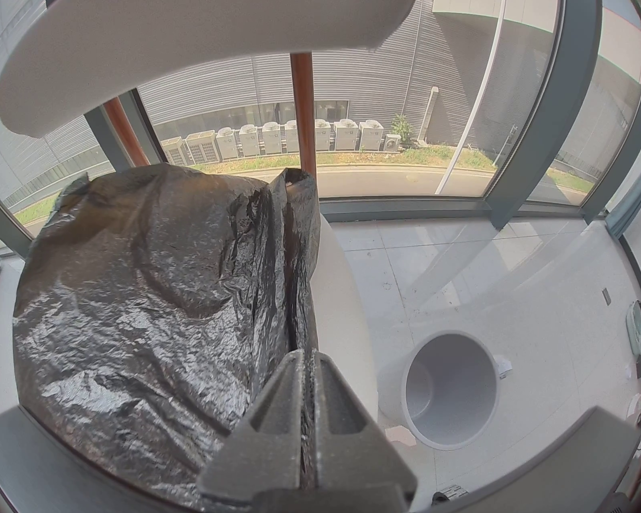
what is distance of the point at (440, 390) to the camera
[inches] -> ~18.6 inches.
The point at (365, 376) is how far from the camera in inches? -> ~6.8 inches.
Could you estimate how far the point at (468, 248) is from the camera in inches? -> ~31.8 inches.
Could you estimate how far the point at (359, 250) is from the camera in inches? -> ~30.6 inches.
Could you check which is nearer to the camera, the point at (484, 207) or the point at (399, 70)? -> The point at (399, 70).
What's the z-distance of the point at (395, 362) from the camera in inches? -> ~22.0 inches.
